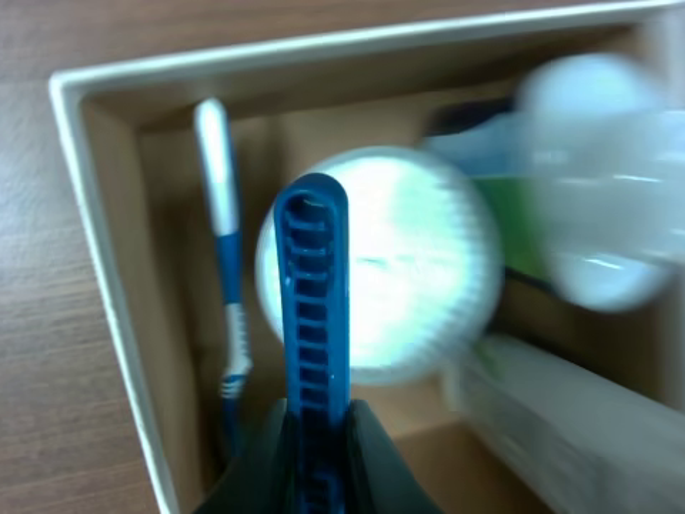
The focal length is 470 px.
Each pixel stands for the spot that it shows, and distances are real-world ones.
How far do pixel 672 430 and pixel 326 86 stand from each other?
6.11 inches

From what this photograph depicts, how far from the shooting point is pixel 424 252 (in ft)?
0.522

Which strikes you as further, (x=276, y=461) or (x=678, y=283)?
(x=678, y=283)

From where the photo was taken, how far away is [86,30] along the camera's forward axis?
20.0 centimetres

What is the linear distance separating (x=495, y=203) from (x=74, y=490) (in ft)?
0.789

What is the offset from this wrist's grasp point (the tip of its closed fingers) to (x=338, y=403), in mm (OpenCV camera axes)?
(4, -8, -12)

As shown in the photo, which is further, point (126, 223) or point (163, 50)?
point (163, 50)

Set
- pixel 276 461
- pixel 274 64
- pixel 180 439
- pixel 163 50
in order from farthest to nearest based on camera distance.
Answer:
pixel 163 50
pixel 180 439
pixel 274 64
pixel 276 461

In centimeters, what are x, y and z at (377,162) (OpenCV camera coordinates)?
(1.1, -3.1, 15.2)

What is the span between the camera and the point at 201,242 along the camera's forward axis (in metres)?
0.220

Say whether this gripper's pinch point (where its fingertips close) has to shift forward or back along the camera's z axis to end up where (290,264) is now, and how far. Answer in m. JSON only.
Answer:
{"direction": "back", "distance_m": 0.018}

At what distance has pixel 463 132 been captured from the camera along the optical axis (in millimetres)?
181

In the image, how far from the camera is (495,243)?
16.6 cm

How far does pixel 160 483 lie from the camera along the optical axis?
13.1 centimetres

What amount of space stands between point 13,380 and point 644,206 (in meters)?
0.262

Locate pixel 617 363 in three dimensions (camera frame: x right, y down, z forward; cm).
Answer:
(11.2, 4.3, 19.3)

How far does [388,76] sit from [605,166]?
8.3 cm

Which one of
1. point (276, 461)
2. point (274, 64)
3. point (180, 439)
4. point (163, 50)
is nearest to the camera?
point (276, 461)

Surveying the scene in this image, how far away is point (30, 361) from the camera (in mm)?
213

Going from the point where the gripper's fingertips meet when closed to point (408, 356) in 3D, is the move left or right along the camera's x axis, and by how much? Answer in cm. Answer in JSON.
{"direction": "right", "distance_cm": 2.8}

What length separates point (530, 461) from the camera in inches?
6.66

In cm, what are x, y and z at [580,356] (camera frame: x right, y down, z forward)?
(10.7, 4.5, 21.2)

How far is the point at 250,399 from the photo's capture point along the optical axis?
0.234m

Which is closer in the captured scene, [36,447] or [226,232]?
[226,232]

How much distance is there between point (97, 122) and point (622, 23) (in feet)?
0.530

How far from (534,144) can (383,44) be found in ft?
0.181

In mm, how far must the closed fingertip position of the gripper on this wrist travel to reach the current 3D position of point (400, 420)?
173
